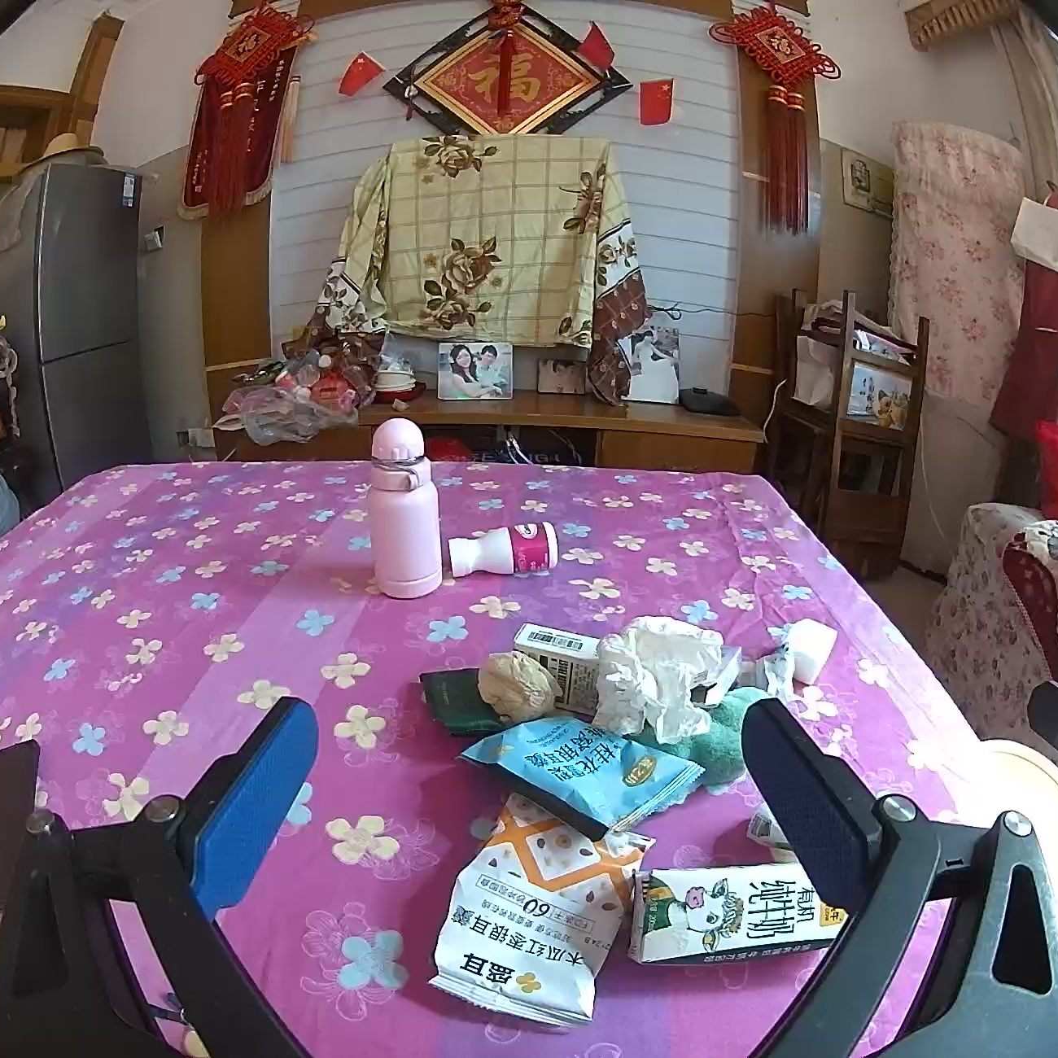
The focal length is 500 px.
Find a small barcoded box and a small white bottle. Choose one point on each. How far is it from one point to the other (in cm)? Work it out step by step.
Small barcoded box: pixel (570, 655), depth ≈ 33.1 cm
Small white bottle: pixel (520, 548), depth ≈ 50.0 cm
Offset across the image ≈ 8.3 cm
Depth offset = 50.0 - 33.1 = 16.9 cm
Distance = √(offset across the image² + depth offset²) = √(8.3² + 16.9²) = 18.8 cm
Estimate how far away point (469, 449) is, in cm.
160.0
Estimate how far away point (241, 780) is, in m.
0.07
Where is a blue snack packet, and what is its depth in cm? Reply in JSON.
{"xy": [583, 773], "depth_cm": 25.7}
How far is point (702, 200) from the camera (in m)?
1.37
